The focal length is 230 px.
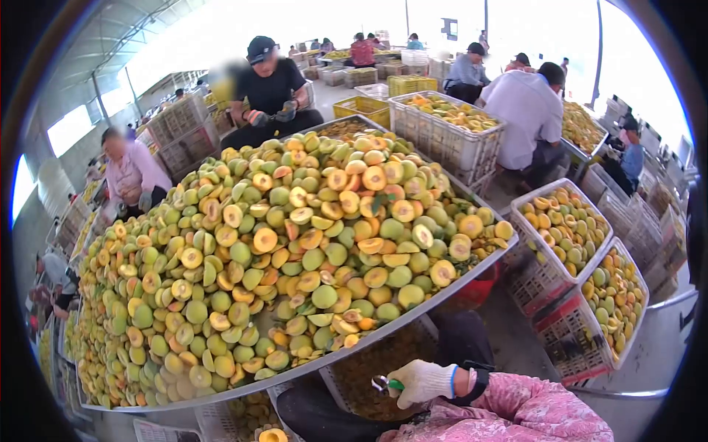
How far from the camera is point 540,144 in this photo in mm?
1095

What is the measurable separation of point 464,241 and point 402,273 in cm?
18.9

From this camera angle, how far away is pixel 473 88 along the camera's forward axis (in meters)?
1.90

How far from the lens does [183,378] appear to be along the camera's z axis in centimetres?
34.5

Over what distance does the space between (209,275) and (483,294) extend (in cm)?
94.8

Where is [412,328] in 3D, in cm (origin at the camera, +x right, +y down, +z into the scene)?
(18.2, 32.0, 70.9)

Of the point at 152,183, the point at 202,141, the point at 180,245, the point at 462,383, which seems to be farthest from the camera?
the point at 202,141

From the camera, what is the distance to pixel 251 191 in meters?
0.62

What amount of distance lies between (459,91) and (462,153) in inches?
73.12

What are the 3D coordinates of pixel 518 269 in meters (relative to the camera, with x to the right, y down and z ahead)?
(0.606, 0.137, 0.703)

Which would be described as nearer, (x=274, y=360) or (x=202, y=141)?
(x=274, y=360)

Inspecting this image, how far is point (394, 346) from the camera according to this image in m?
0.71

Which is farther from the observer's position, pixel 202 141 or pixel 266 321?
pixel 202 141

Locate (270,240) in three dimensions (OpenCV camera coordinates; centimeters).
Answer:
(-23.5, 1.8, 56.6)

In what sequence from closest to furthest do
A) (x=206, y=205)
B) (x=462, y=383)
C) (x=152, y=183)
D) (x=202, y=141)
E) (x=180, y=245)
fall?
(x=462, y=383)
(x=180, y=245)
(x=206, y=205)
(x=152, y=183)
(x=202, y=141)

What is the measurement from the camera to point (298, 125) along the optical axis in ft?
3.81

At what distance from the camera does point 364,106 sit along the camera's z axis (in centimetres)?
204.0

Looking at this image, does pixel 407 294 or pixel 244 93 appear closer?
pixel 407 294

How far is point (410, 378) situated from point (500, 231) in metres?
0.48

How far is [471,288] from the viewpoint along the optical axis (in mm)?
812

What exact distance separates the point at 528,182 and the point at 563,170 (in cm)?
45.4

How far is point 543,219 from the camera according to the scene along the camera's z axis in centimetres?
59.2

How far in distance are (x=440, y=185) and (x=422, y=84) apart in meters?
1.79
